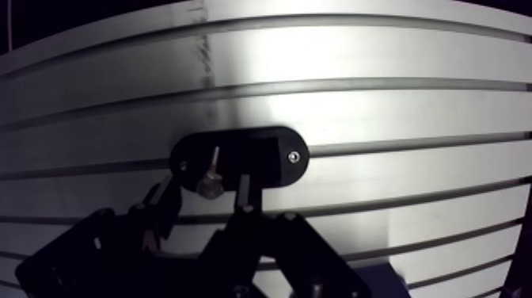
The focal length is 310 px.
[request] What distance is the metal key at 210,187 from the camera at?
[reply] Maybe 180 mm.
